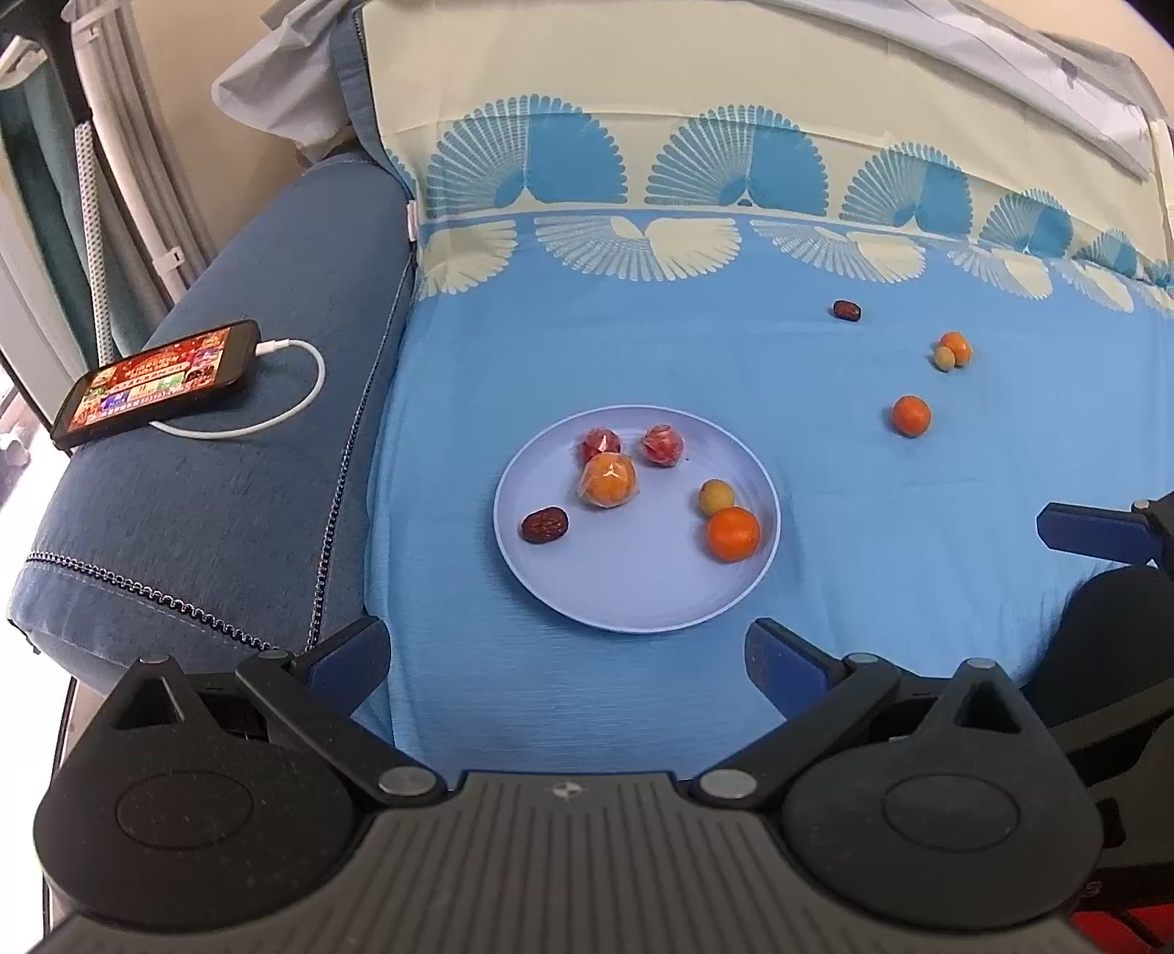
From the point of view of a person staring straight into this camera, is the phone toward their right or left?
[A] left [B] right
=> [B] right
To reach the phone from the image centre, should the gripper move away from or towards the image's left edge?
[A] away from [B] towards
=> [B] towards
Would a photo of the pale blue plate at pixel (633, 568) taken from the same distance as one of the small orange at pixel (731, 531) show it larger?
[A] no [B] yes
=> [B] yes
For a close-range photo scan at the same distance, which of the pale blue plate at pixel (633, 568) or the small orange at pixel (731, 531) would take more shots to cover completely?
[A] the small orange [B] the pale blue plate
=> [B] the pale blue plate
